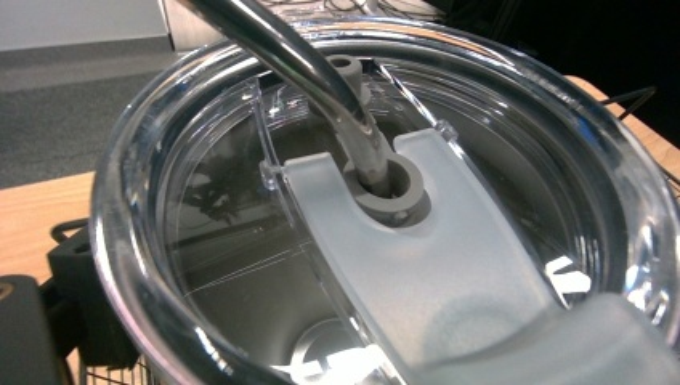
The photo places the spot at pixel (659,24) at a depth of 1.0 m.
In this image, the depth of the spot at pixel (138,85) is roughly 1.3 m.
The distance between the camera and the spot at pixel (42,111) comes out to 1.2 m.
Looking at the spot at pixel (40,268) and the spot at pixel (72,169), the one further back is the spot at pixel (72,169).
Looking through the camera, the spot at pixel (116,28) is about 1.4 m away.
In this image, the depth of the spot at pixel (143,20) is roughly 1.4 m.
